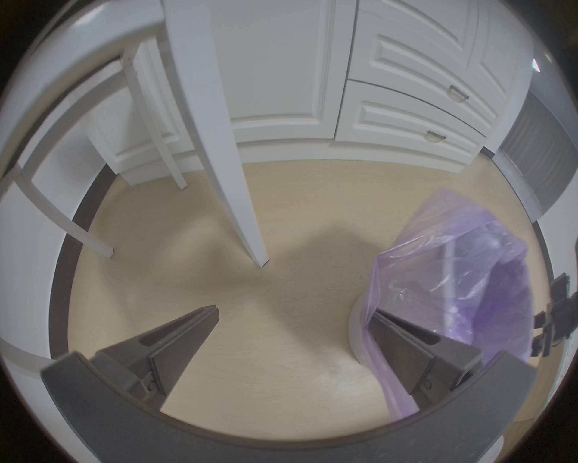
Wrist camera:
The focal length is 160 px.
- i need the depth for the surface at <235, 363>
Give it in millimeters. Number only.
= 223
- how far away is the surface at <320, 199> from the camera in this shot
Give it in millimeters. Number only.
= 412
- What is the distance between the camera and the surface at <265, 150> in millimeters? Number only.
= 450
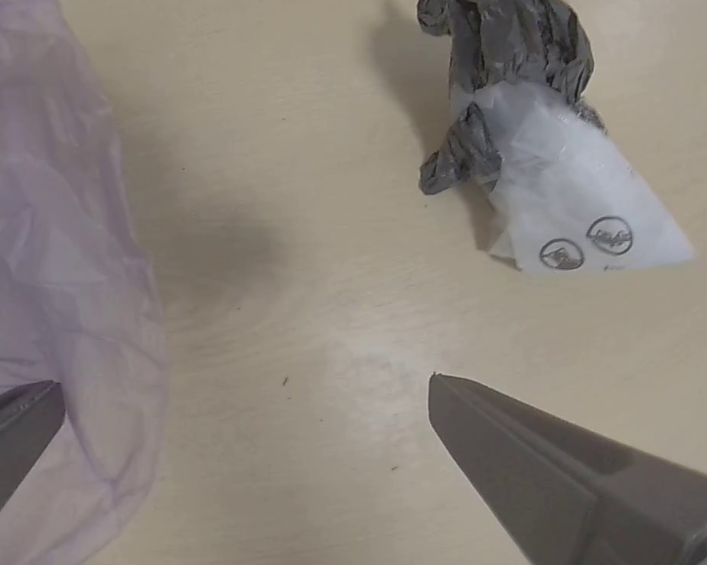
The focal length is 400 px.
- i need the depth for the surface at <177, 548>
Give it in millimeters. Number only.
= 228
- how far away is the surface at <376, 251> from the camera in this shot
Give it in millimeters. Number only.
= 248
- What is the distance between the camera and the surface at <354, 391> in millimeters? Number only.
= 246
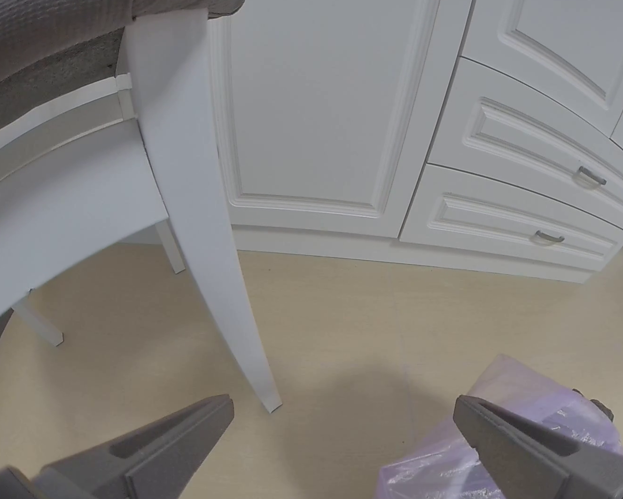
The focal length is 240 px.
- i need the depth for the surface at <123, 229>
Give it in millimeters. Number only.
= 81
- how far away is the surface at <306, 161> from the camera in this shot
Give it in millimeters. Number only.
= 417
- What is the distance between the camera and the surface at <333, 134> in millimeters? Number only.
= 382
